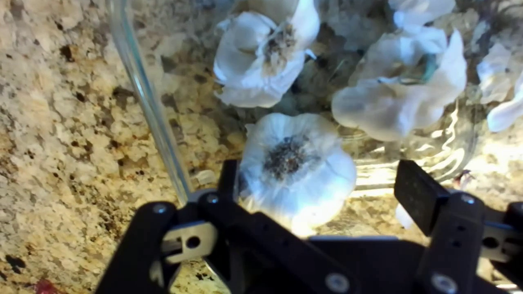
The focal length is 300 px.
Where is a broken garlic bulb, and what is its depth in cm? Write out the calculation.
Pixel: (409, 80)
Opposite edges: (368, 51), (442, 113)
Span in the image = sqrt((442 - 368)^2 + (113 - 51)^2) = 97 px
Real span: about 3.9 cm
Distance = focal length * real span / span in the image = 300 * 3.9 / 97 = 12.1 cm
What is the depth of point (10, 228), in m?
0.285
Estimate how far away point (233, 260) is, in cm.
9.8
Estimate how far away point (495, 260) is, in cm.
11.7
